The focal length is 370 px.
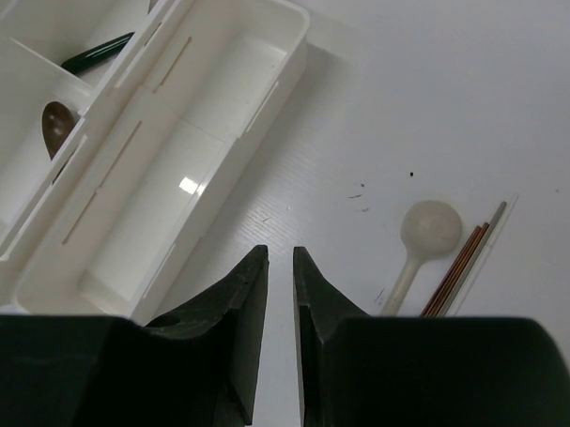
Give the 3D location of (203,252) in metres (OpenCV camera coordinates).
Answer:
(-0.073, 0.035, 0.334)

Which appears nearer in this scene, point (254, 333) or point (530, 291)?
point (254, 333)

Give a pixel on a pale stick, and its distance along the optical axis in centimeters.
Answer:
[497,216], 29.9 centimeters

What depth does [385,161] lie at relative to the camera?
0.32 metres

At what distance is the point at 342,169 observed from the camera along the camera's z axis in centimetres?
32.6

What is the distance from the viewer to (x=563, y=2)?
31.5 centimetres

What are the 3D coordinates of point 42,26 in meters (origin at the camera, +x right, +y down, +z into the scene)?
(-0.227, -0.175, 0.344)

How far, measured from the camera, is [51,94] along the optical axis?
0.38 m

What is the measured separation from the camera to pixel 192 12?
0.30 metres

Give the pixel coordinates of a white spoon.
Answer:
(428, 230)

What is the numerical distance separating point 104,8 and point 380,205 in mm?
348

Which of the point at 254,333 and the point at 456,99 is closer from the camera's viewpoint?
the point at 254,333

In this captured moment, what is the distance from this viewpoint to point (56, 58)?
1.214ft

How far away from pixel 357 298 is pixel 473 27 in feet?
0.87

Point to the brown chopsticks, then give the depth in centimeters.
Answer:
(456, 266), 29.8 centimeters

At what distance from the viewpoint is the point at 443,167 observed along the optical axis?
312 mm

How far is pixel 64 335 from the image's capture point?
3.3cm

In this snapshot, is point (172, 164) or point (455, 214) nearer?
point (455, 214)

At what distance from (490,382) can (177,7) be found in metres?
0.33

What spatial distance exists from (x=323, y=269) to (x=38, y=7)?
34.8 centimetres
